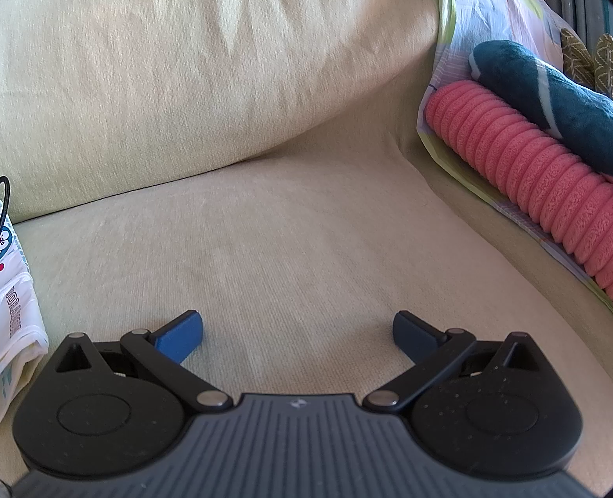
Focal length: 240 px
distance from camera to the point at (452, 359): 70 mm
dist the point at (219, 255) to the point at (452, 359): 155 mm
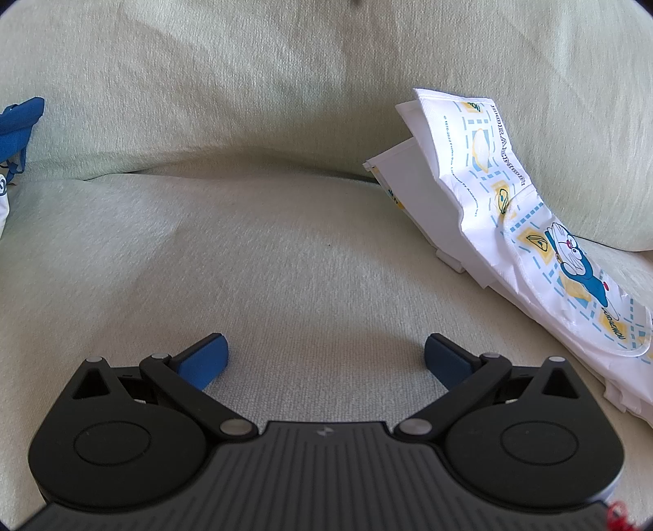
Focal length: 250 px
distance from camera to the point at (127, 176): 262 mm
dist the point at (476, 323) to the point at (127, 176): 447 mm
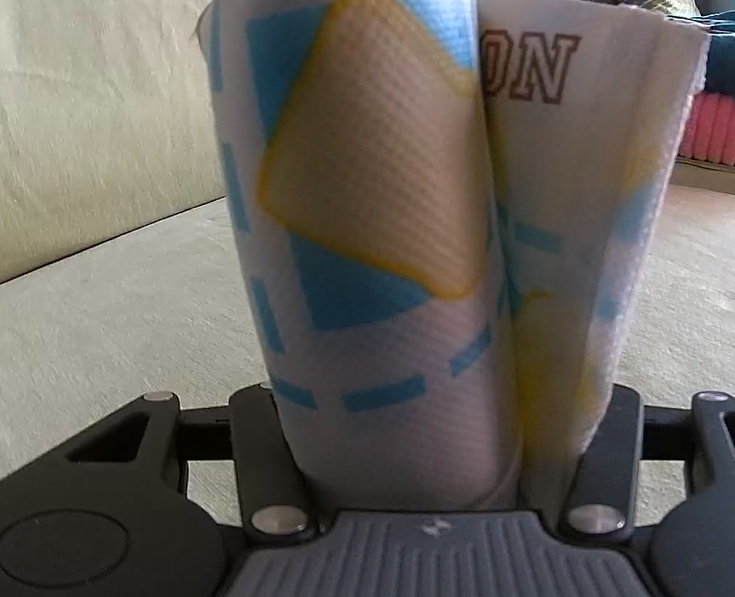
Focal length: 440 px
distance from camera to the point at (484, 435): 70 mm
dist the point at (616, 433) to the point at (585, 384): 17 mm
